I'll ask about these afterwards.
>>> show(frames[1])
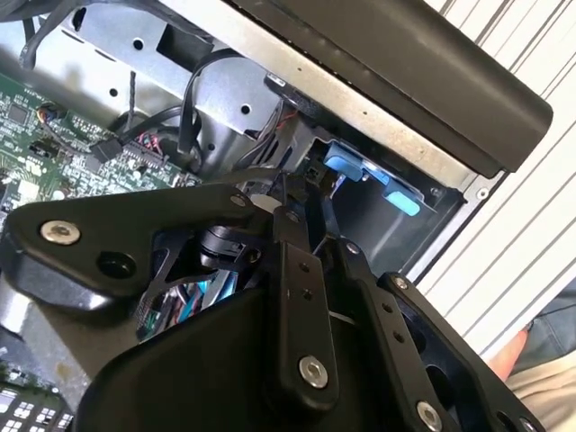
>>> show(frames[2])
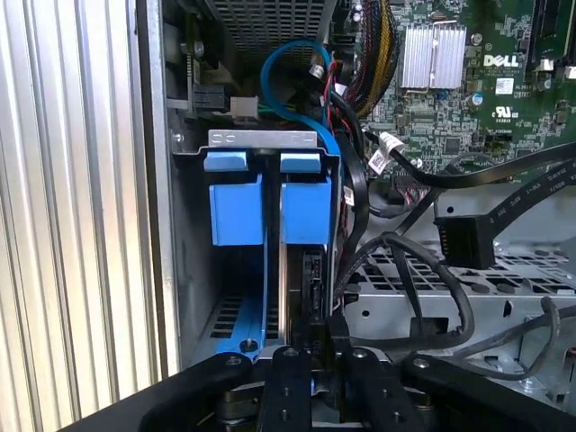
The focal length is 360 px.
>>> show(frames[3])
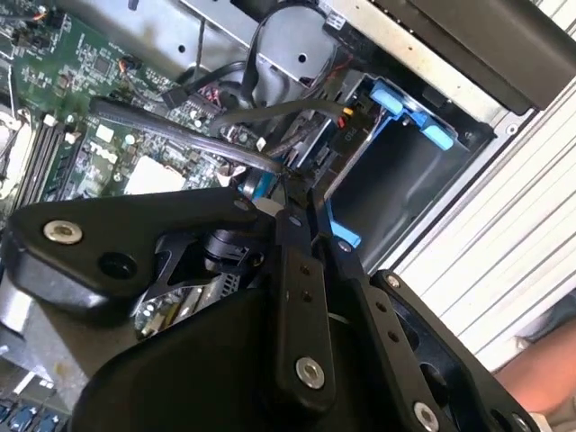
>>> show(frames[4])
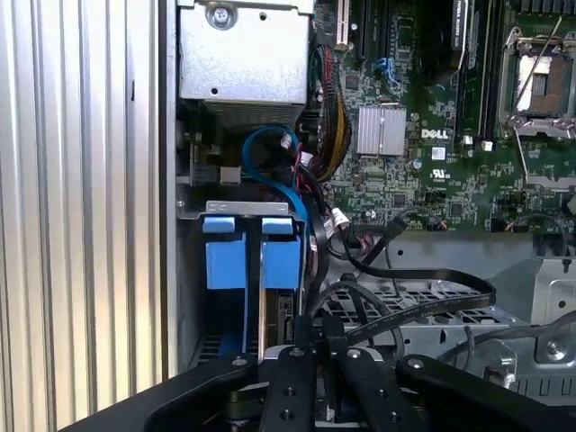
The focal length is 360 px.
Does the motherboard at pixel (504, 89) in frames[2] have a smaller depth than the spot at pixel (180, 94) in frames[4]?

Nope.

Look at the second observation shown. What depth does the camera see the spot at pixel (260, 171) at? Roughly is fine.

155 millimeters.

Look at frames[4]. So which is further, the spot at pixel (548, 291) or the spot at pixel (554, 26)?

The spot at pixel (554, 26).

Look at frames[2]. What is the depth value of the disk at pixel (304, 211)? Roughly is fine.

149 millimeters.

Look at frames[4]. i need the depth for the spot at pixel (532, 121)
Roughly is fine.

331 millimeters.

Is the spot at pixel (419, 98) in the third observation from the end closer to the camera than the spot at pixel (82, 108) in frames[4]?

Yep.

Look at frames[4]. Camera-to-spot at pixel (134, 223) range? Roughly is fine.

337 millimeters.

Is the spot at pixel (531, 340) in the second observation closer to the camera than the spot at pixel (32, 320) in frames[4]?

Yep.

